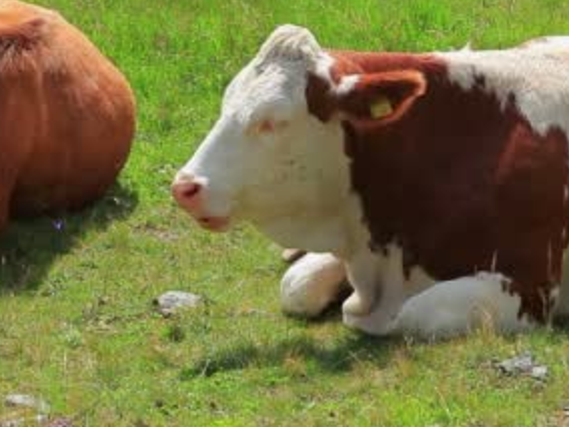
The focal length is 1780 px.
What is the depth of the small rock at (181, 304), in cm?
1132.0
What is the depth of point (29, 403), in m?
9.258
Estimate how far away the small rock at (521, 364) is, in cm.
901.6
